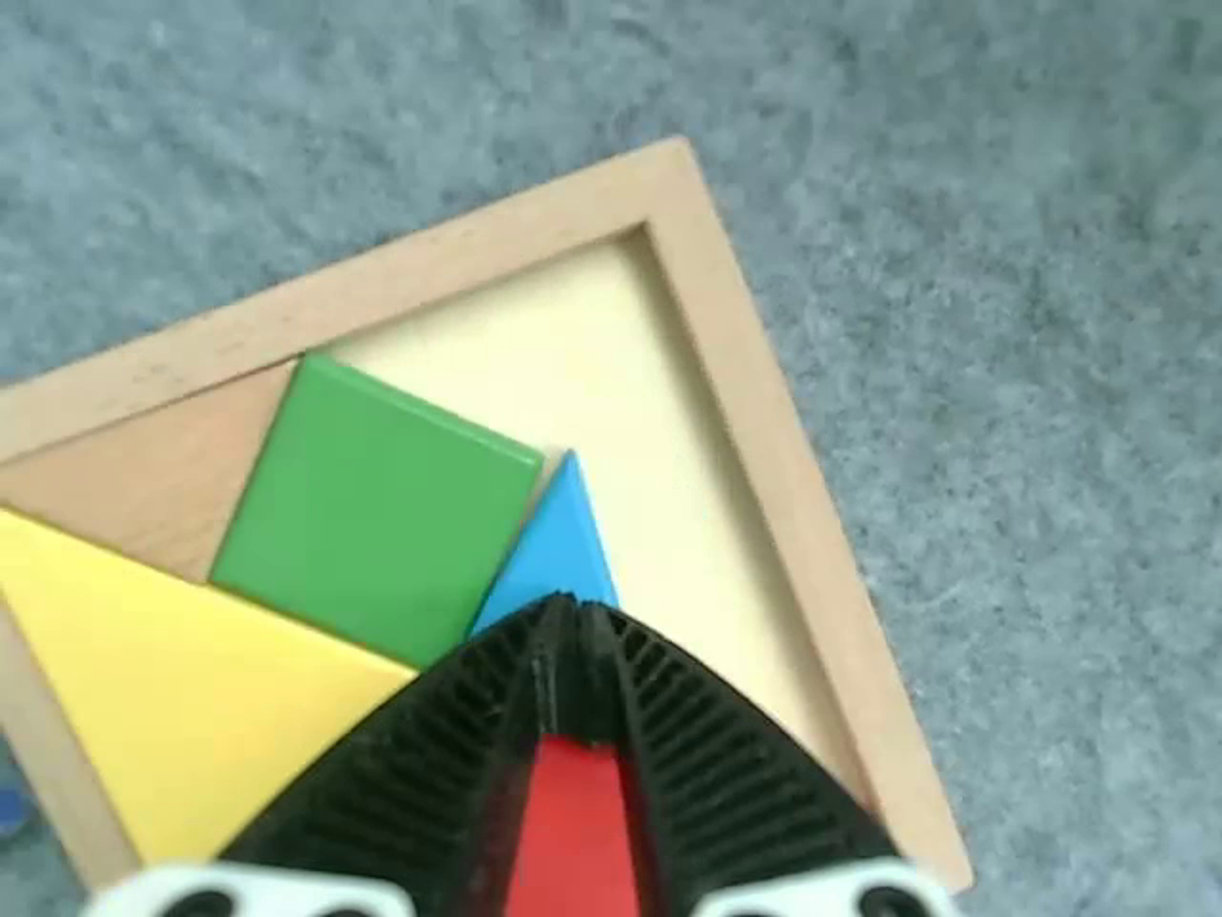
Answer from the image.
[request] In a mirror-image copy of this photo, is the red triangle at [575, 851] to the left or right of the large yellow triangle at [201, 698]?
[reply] left
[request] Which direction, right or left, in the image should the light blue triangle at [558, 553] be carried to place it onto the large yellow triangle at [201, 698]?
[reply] left
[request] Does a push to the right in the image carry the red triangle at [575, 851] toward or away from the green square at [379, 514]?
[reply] away from
